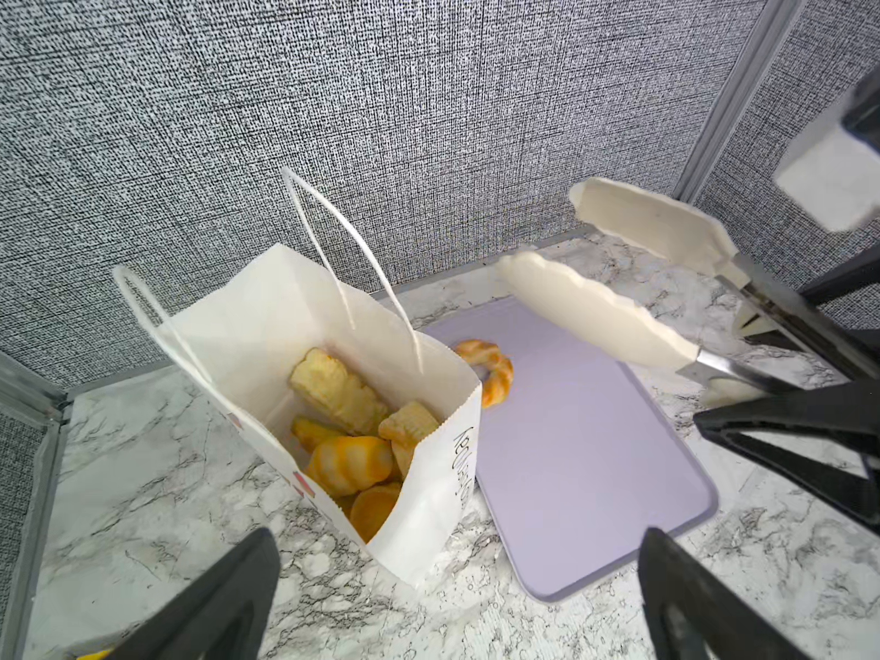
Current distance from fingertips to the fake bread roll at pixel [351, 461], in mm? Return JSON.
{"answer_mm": 272}
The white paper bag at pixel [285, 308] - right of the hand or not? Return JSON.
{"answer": false}
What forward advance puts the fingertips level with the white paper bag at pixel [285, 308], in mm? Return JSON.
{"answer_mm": 257}
